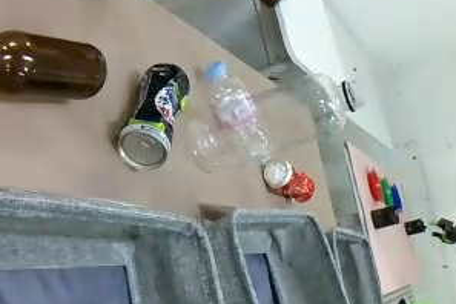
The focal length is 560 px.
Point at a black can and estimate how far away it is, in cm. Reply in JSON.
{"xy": [152, 115], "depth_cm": 58.2}
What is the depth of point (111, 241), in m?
0.52
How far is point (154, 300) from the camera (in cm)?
53.6
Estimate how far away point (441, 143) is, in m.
3.46
